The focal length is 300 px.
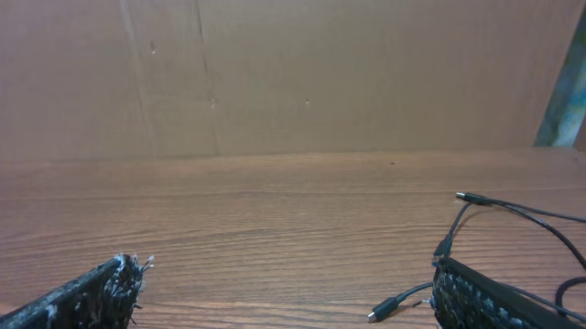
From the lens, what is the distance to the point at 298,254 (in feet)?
1.20

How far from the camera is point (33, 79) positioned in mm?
597

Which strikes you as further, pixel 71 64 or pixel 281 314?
pixel 71 64

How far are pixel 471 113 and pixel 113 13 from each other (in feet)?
2.36

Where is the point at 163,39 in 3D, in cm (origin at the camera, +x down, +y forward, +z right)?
(-23.4, 56.0, -24.1)

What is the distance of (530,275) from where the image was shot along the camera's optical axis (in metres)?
0.32

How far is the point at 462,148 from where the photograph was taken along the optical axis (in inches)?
24.93

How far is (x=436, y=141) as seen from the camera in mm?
629

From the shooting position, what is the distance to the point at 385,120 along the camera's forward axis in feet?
2.01

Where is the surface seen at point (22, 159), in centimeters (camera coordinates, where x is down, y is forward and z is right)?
(-0.8, 67.4, -61.5)

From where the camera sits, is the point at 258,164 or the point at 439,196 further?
the point at 258,164

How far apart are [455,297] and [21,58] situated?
0.80 meters

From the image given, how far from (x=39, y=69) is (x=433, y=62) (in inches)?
30.55

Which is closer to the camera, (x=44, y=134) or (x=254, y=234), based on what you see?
(x=254, y=234)

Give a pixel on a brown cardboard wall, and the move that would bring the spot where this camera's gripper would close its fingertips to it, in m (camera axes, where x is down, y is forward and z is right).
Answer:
(293, 72), offset (-0.211, 0.483, 0.006)

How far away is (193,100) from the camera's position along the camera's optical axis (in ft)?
1.99

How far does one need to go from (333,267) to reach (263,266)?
0.272 feet

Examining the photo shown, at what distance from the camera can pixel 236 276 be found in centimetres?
33.8
